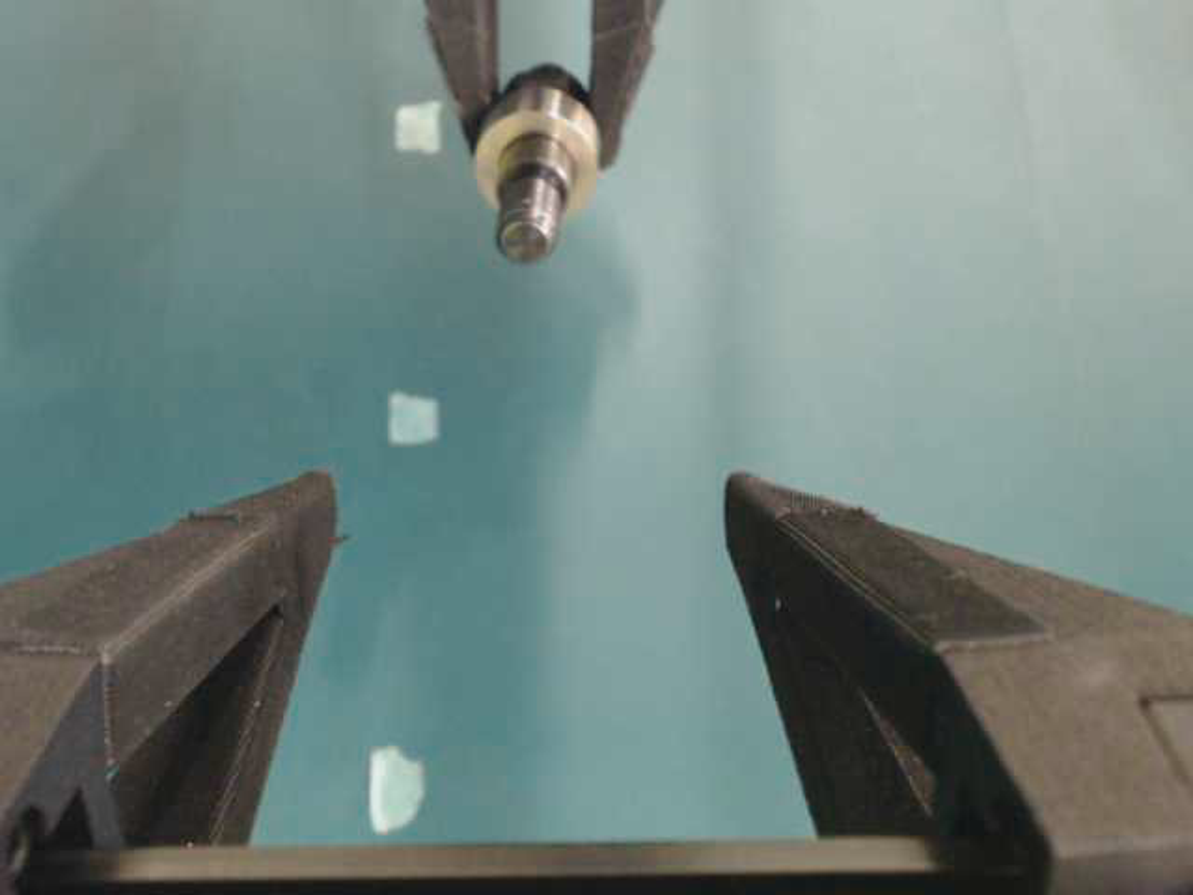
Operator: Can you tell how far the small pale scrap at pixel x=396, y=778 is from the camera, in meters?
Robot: Roughly 0.24 m.
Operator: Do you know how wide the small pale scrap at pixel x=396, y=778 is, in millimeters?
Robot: My estimate is 11 mm.
